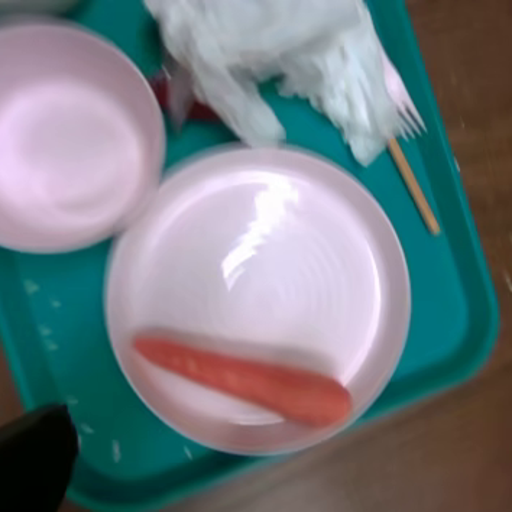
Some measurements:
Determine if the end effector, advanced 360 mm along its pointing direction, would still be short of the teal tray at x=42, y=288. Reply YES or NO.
NO

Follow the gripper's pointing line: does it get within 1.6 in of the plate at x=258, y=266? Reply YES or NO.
NO

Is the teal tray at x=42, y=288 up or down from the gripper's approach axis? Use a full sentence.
To aim directly at the teal tray at x=42, y=288, the end effector must shift, in its own frame, down.

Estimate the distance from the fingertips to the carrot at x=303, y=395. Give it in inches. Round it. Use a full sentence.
The straight-line distance between the gripper tips and the carrot at x=303, y=395 is 7 in.

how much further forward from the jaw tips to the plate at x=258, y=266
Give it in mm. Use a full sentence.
The forward distance from the fingertips along the gripper's pointing direction to the plate at x=258, y=266 is 201 mm.

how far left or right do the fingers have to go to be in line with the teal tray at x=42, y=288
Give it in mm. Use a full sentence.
The side-to-side move that centers the gripper on the teal tray at x=42, y=288 is 153 mm to the left.

